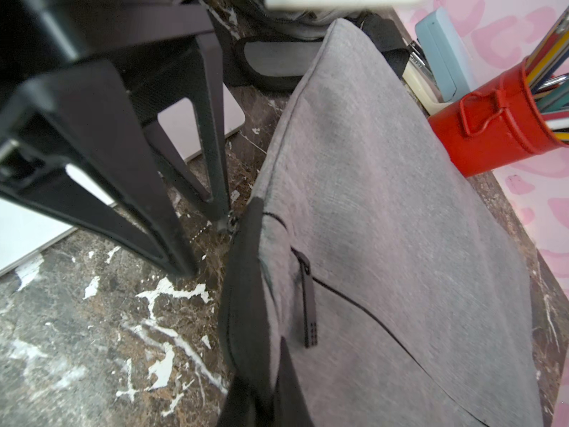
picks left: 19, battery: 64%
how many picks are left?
There are 19 picks left.
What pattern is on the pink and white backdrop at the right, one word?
Hearts
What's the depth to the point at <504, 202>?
43.8cm
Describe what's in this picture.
A black gripper is next to a grey fabric bag with a dark zip on a marbled surface, with a red cup of pens and pencils and some other items behind it.
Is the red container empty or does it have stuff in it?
It has pens or pencils in it.
